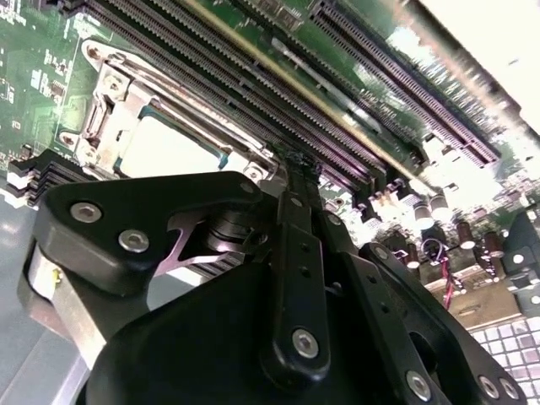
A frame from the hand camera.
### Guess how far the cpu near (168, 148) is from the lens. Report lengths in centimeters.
15.1 centimeters.

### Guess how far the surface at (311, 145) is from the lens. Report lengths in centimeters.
14.4 centimeters.

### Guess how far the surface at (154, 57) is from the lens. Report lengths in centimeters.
12.7 centimeters.

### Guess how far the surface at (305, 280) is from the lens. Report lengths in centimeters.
7.8 centimeters.

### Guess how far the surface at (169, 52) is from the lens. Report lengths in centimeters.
12.4 centimeters.

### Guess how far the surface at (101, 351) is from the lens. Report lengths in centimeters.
5.6 centimeters.

